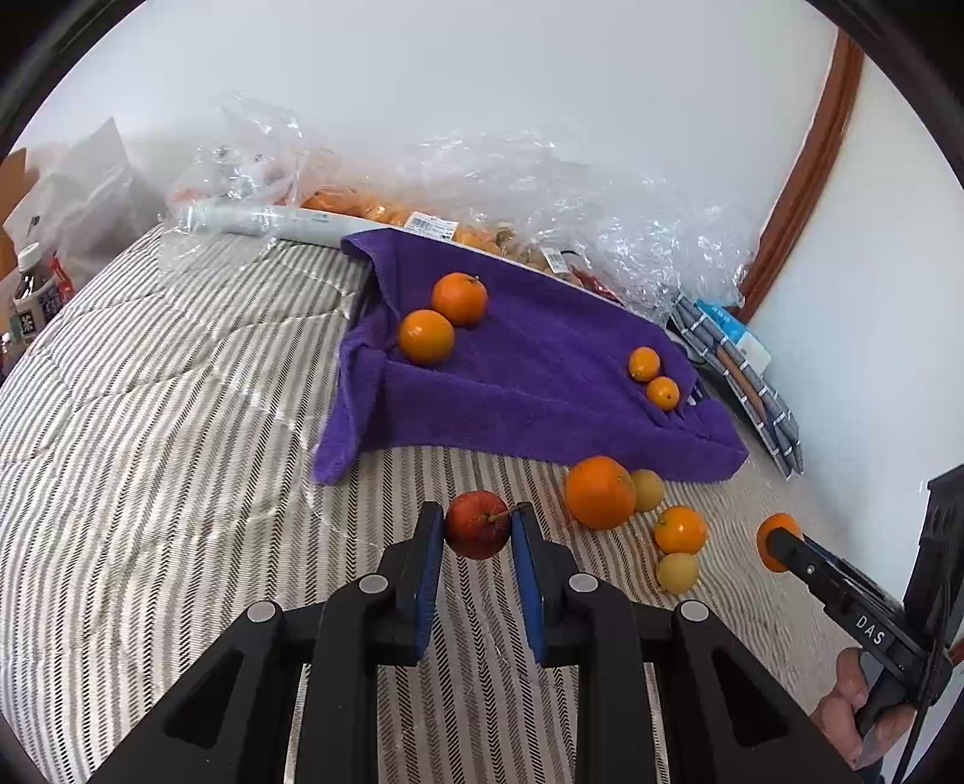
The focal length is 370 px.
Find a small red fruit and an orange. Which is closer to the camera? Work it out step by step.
Small red fruit: pixel (476, 521), depth ≈ 10.8 cm
Orange: pixel (600, 494), depth ≈ 17.6 cm
Depths: 10.8 < 17.6
Closer to the camera: small red fruit
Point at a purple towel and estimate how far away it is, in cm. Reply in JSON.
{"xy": [537, 382], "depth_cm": 26.4}
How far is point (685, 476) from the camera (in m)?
0.250
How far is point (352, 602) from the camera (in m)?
0.066
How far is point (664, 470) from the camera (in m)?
0.239
